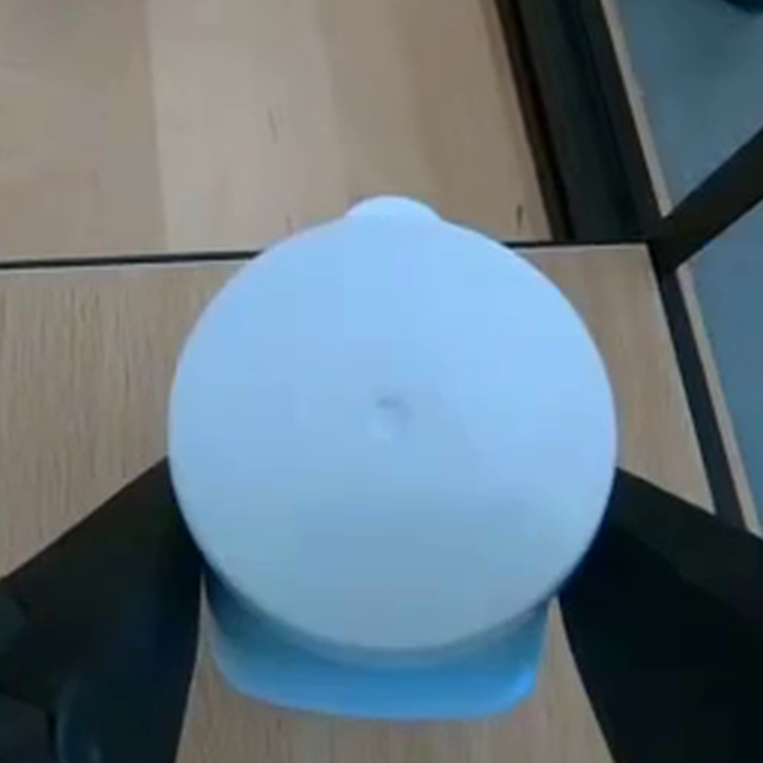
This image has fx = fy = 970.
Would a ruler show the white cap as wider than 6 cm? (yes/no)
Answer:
no
